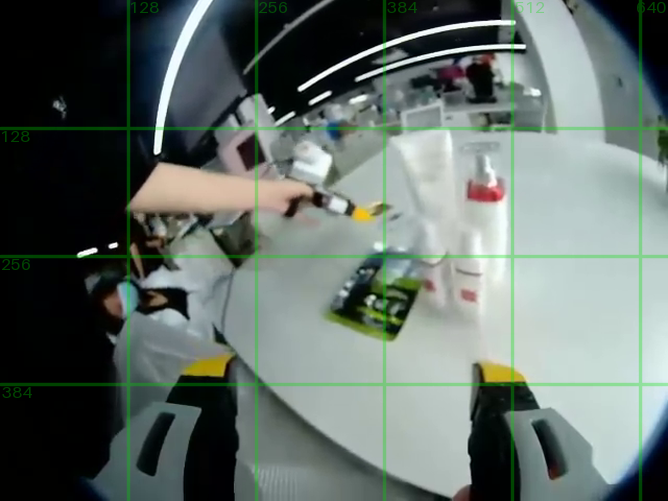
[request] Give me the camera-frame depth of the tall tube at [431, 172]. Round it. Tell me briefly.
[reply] About 19 cm from the camera.
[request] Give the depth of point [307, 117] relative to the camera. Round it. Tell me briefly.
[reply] 339 cm or so.
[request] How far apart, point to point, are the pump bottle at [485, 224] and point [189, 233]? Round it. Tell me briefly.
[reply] Around 164 cm, point to point.
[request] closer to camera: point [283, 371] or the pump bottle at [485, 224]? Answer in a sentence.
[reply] The nearer one is the pump bottle at [485, 224].
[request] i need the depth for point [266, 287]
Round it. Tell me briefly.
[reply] Roughly 44 cm.
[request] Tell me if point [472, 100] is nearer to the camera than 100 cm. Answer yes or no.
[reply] no
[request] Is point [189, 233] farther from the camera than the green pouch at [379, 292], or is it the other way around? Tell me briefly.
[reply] point [189, 233]
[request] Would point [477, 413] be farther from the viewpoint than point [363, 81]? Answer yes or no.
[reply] no
